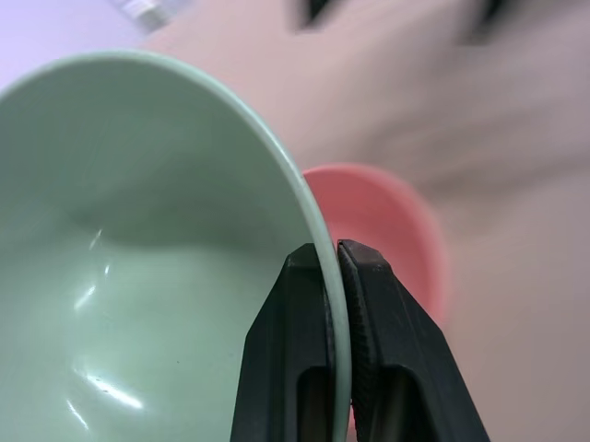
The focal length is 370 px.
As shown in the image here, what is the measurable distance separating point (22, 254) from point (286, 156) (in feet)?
0.376

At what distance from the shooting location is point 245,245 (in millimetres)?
113

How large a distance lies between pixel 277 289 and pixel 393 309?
0.071 feet

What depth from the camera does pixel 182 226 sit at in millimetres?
124

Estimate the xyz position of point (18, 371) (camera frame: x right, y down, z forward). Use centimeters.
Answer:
(-9.8, 5.3, 12.7)

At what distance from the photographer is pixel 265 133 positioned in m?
0.070

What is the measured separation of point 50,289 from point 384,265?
0.125m

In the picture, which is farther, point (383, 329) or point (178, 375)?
point (178, 375)

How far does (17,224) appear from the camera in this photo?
0.125 m

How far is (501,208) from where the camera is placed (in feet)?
0.585

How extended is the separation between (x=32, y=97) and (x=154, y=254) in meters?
0.060

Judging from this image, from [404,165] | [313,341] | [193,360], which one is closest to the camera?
[313,341]

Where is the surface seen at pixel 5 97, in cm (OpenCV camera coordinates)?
(-7.5, -3.2, 9.3)

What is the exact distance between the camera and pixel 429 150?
21.1 cm

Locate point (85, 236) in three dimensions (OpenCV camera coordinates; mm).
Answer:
(-78, 5, 134)

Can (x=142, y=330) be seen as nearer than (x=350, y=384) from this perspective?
No

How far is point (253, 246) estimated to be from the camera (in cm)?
11.2

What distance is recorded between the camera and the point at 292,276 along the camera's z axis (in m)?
0.070

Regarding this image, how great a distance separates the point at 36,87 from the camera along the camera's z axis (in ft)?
0.300

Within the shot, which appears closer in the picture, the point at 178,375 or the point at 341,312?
the point at 341,312

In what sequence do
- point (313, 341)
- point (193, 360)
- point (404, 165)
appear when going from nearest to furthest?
point (313, 341) → point (193, 360) → point (404, 165)

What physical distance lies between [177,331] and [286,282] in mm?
74
